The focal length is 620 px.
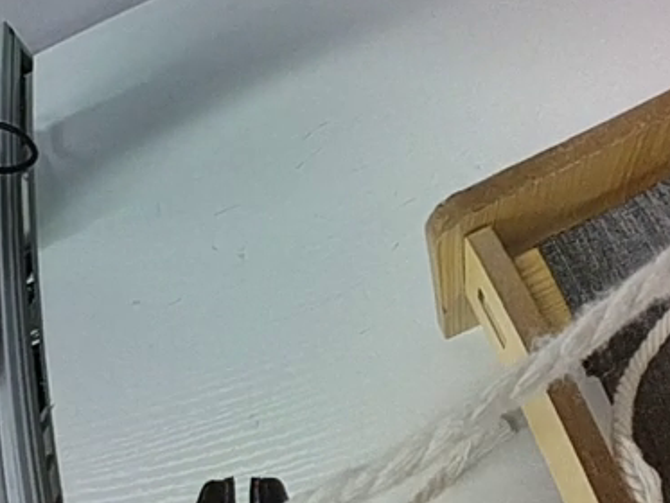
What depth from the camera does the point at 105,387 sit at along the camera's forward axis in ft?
1.007

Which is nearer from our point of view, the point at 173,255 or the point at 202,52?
the point at 173,255

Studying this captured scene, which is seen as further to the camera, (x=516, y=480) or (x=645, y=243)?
(x=516, y=480)

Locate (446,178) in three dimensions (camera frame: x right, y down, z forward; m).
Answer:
(0.059, -0.038, 0.323)

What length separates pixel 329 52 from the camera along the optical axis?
1.237 ft

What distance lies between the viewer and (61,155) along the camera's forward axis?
0.388 metres

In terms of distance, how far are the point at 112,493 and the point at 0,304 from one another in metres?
0.135

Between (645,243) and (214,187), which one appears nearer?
(645,243)

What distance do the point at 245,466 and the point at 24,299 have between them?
0.559 feet

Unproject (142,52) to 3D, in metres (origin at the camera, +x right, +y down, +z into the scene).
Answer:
(-0.138, -0.144, 0.416)

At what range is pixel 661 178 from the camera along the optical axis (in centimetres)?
21.2

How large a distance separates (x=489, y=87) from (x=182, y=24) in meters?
0.227

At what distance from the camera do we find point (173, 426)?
29.1 cm

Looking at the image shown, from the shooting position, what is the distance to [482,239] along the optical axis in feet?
0.634

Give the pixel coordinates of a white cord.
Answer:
[460,433]

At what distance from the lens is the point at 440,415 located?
0.879ft

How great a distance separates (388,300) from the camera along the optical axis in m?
0.300

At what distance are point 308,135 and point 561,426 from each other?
0.236 metres
